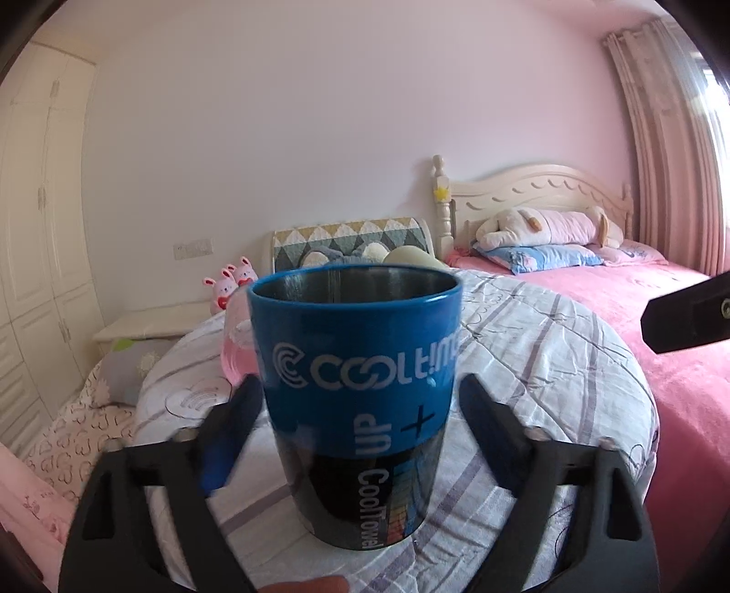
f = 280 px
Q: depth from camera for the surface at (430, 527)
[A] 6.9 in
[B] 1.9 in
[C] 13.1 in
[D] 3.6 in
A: D
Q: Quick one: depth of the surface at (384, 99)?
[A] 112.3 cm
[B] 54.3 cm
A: A
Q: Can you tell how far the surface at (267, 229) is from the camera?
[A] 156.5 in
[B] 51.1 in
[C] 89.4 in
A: B
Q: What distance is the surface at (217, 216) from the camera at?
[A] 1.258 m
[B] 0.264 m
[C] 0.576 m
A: A
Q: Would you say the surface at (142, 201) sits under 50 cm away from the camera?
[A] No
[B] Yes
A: A
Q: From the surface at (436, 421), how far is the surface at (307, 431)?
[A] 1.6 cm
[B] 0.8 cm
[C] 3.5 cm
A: C
